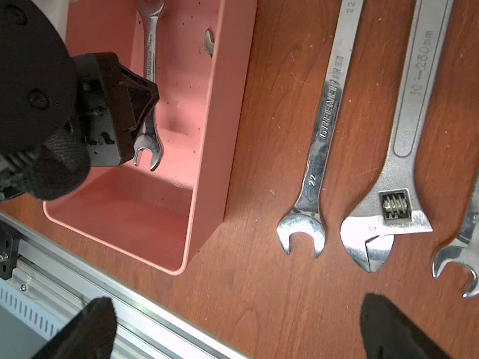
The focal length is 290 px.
Aligning the fingers with the combination wrench at column 150, row 8, as seen in the wrist camera, takes a vertical move of 74 mm up.
Measured from the fingertips, the storage box at column 153, row 214 is 226 mm away.
To be level with the adjustable wrench at column 389, row 213, the gripper must still advance 126 mm.
